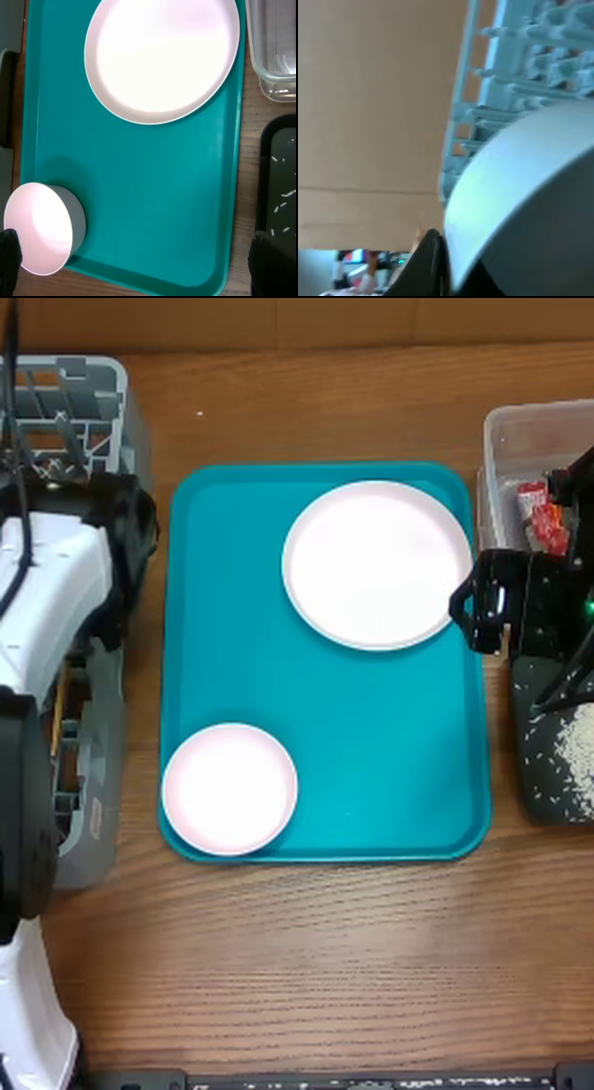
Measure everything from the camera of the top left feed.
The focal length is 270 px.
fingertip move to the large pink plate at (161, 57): 32 millimeters to the right, then 37 millimeters up, then 261 millimeters forward
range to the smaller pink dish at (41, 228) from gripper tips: 333 millimeters
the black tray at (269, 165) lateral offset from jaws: 138 millimeters to the right
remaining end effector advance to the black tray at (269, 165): 168 millimeters
